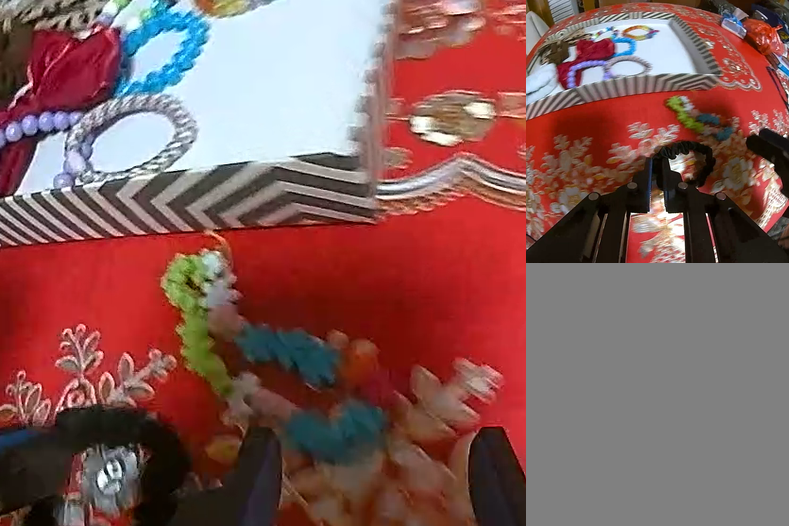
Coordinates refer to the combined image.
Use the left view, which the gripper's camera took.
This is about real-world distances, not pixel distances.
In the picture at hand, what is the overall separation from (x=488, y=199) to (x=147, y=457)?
137 millimetres

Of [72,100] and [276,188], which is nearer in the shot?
[276,188]

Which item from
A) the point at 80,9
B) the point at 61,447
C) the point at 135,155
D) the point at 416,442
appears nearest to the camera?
the point at 416,442

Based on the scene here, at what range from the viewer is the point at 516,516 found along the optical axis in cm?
8.0

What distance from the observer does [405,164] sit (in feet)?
0.642

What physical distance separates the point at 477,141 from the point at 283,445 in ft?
0.395

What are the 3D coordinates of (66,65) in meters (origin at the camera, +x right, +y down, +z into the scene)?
(-0.104, -0.101, 0.279)

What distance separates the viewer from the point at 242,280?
0.197 metres

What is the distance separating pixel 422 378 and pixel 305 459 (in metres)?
0.040

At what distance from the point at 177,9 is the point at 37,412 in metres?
0.215

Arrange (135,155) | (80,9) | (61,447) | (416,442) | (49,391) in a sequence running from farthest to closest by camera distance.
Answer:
(80,9) → (135,155) → (49,391) → (61,447) → (416,442)

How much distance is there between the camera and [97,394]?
19.8 cm

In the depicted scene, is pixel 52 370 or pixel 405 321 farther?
pixel 52 370

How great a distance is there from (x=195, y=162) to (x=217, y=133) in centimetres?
1.6

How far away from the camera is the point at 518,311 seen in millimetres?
154

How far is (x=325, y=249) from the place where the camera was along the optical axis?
0.626 feet

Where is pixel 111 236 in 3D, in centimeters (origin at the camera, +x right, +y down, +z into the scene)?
(-6.1, -1.1, 22.7)

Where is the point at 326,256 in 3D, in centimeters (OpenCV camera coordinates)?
(2.0, -0.2, 18.9)

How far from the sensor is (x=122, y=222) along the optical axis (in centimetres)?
21.4

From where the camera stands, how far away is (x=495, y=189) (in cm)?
17.7

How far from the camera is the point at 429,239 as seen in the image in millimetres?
178

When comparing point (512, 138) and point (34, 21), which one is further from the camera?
point (34, 21)

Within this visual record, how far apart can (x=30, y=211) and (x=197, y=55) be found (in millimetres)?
114
